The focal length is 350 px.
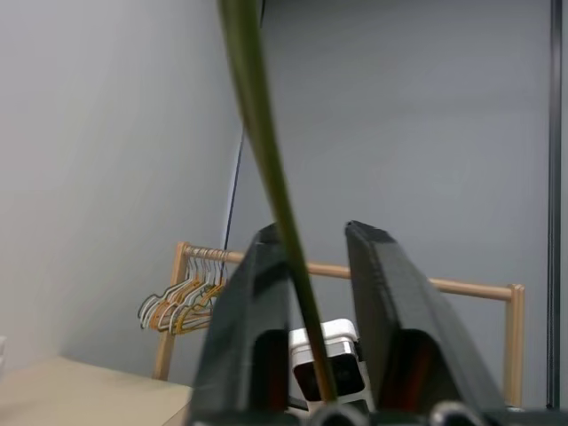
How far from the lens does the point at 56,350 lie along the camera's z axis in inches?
33.45

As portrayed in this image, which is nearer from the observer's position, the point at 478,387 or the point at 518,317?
the point at 478,387

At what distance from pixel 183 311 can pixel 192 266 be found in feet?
0.520

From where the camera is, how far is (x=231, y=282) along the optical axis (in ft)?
0.239

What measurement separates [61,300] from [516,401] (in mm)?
1025

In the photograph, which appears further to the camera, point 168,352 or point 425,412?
point 168,352

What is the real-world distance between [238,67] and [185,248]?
878 mm

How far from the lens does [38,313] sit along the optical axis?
79.5 cm

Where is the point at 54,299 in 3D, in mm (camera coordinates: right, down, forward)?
(-550, 204, 833)

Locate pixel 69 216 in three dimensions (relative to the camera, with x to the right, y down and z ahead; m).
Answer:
(-0.526, 0.007, 0.854)

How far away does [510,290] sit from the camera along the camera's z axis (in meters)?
0.705

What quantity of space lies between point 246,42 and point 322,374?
0.090 m

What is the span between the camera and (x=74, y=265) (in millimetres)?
878

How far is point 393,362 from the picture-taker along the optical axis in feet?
0.226

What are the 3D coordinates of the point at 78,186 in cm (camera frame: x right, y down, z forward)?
(-51.5, -6.9, 87.3)

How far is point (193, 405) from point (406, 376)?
0.135 feet

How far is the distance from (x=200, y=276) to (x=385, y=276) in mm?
865

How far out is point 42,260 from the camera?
79.1 cm

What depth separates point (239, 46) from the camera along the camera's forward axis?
0.066 meters

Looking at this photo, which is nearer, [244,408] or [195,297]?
[244,408]

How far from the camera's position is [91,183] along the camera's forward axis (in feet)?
2.991
